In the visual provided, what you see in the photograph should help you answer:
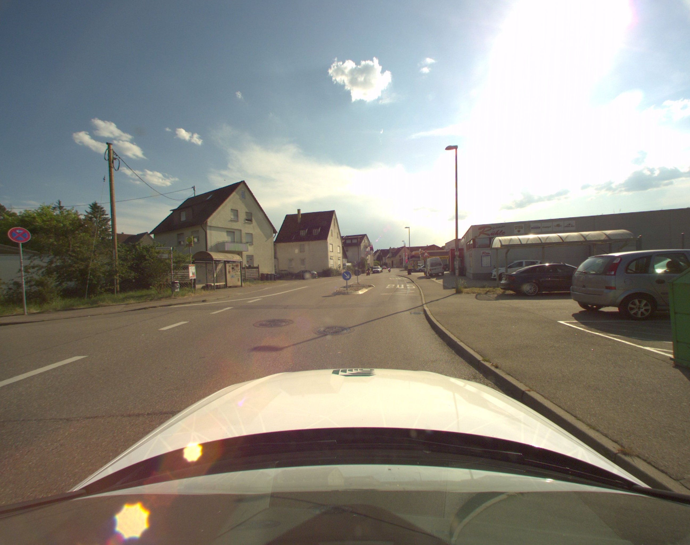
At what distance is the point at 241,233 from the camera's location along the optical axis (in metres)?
31.0

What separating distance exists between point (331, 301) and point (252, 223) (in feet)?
78.7

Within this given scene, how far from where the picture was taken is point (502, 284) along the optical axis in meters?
12.5

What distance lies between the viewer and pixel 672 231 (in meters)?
18.2

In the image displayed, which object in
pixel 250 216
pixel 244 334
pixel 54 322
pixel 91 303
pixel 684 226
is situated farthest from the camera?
pixel 250 216

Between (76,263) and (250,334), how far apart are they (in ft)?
57.6

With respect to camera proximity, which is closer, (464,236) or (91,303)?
(91,303)

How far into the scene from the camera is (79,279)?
1414cm

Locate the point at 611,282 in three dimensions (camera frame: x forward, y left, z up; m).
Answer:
(6.10, -6.18, -0.27)

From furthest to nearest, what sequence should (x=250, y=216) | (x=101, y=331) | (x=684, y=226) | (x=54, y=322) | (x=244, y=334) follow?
(x=250, y=216) → (x=684, y=226) → (x=54, y=322) → (x=101, y=331) → (x=244, y=334)

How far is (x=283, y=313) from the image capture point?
9.37m

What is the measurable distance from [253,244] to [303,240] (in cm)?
1559

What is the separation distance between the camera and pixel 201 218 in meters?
28.3

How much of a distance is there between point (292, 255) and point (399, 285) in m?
30.3

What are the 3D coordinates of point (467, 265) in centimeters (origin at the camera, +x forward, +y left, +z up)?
(2801, -1280, 63)

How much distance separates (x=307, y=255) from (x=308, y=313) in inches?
1534

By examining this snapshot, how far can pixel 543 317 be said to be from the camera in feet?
22.3

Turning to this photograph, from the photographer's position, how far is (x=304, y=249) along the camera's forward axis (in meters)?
47.8

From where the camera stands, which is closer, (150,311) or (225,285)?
(150,311)

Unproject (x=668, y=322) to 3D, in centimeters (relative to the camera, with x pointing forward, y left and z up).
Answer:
(353, -436, -69)

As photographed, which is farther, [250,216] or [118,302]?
[250,216]

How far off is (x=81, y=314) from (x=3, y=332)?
2649 millimetres

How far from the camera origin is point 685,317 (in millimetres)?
3330
